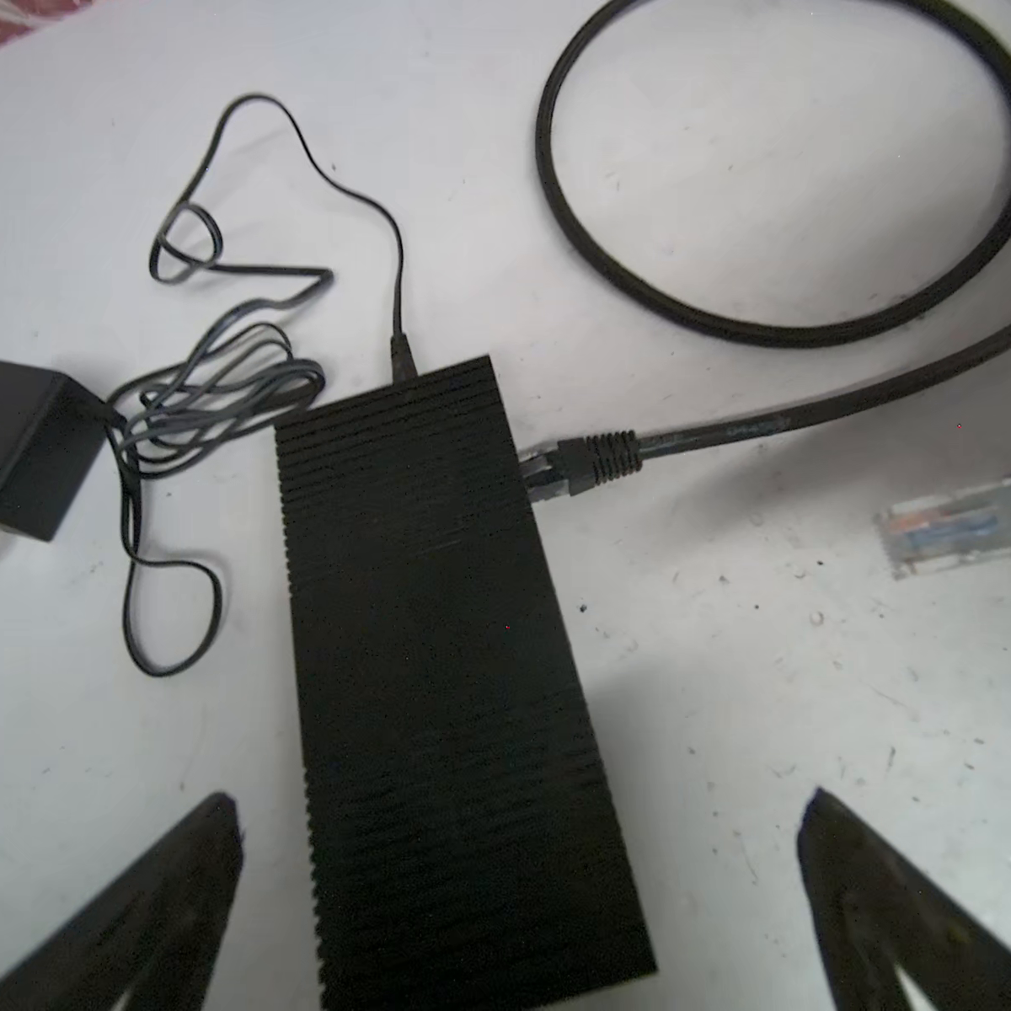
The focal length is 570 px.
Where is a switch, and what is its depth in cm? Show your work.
Position in the image: (435, 655)
Endpoints: (301, 737), (574, 665)
Apparent size = sqrt((574 - 301)**2 + (737 - 665)**2) = 282 px
Actual size ~ 6.5 cm
Distance from the camera = focal length * actual size / apparent size = 570 * 6.5 / 282 = 13.1 cm
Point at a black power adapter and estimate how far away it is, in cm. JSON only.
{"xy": [2, 456], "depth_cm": 17.5}
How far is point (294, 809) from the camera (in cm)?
14.9
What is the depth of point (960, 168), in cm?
20.2
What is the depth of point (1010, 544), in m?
0.093
